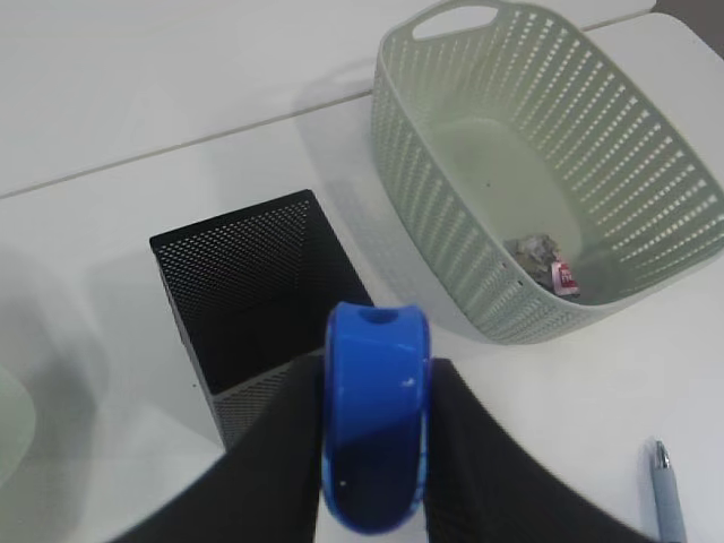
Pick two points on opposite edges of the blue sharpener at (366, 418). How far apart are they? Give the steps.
Real size ≈ 1.8 cm
Endpoints: (324, 417), (427, 421)
Apparent size = √((427 - 324)² + (421 - 417)²) = 103 px
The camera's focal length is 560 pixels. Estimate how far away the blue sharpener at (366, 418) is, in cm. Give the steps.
Depth = focal length · real size / apparent size = 560 · 1.8 / 103 = 9.8 cm
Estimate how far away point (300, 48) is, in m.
0.452
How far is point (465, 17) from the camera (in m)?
0.513
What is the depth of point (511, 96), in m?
0.433
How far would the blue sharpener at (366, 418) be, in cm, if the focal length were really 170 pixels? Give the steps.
Depth = focal length · real size / apparent size = 170 · 1.8 / 103 = 3.0 cm
